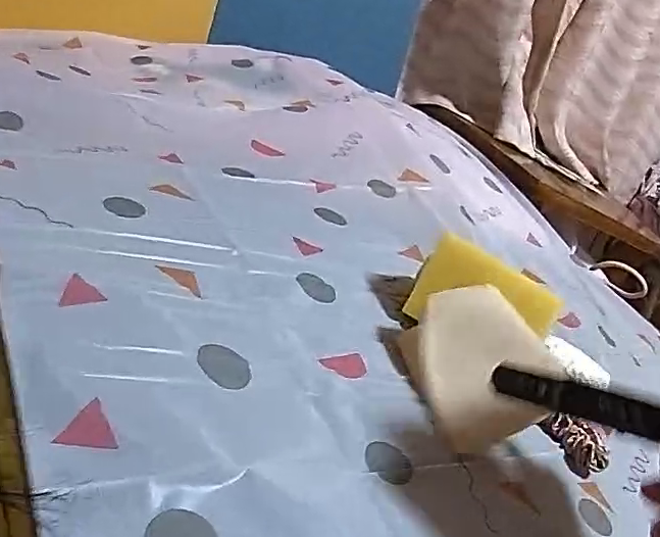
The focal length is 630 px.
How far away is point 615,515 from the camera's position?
0.383 m

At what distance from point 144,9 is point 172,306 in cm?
75.0

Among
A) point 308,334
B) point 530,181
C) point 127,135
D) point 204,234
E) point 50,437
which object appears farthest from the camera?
point 530,181

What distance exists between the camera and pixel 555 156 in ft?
4.591

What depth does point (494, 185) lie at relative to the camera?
0.838 m

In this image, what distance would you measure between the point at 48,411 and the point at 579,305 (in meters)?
0.589

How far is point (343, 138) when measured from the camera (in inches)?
28.02

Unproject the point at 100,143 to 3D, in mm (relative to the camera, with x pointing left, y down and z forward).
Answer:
(197, -119, 531)

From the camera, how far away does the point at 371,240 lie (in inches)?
22.06

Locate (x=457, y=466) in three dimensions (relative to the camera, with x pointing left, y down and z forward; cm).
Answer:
(-7.6, 10.9, 34.5)

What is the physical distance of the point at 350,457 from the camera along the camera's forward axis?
30.4 centimetres

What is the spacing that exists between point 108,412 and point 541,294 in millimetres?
316

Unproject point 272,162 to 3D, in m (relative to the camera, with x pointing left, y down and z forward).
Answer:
(0.054, -0.107, 0.628)

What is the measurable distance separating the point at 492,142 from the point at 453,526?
3.408 ft

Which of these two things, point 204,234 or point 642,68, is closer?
point 204,234

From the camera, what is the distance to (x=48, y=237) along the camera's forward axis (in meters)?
0.354

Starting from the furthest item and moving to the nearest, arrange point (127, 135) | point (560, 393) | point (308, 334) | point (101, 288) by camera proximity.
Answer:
point (127, 135) → point (308, 334) → point (101, 288) → point (560, 393)

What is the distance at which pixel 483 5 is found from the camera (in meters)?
1.233

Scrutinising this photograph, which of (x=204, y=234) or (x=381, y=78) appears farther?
(x=381, y=78)

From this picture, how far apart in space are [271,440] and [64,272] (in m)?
0.150

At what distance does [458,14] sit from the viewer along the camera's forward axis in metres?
1.281

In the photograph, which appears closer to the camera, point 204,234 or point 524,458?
point 524,458

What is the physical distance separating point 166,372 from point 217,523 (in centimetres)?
8.9
